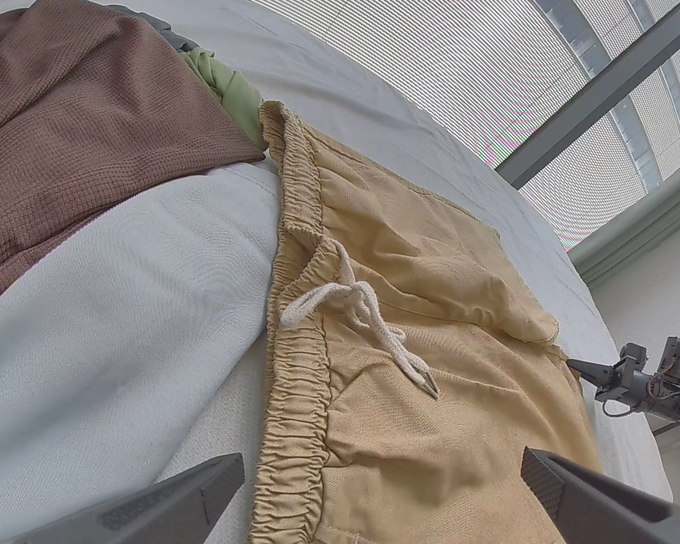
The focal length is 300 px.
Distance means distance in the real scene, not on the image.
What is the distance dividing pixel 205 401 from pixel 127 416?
0.120 ft

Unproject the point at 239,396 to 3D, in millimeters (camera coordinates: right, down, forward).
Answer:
(-52, 62, 140)

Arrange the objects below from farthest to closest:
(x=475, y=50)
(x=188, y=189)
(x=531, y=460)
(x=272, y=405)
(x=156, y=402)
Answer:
1. (x=475, y=50)
2. (x=188, y=189)
3. (x=272, y=405)
4. (x=156, y=402)
5. (x=531, y=460)

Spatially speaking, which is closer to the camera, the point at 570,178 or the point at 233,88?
the point at 233,88

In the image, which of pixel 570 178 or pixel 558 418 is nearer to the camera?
pixel 558 418

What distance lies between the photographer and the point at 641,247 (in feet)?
4.262

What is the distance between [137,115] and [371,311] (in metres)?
0.188

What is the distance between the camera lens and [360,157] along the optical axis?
349 millimetres

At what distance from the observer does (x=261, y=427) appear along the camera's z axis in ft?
0.447

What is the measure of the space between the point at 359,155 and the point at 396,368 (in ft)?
0.873

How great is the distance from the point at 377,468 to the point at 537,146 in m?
1.555

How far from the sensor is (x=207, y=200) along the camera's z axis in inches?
6.37

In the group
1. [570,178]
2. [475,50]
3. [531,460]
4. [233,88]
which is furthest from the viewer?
[570,178]

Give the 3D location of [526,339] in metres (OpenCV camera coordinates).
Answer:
(0.231, 0.081, 0.317)

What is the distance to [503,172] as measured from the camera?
130.7 centimetres

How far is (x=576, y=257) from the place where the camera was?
4.734 feet

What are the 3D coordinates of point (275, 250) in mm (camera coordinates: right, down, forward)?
(-40, -13, 185)

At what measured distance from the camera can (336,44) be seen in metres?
0.994

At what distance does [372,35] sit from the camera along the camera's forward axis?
0.967 metres

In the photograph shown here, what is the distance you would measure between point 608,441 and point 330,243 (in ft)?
1.868

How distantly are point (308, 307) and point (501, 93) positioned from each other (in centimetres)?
141.4

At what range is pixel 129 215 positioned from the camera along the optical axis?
120 mm

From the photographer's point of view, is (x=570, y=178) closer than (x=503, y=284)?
No
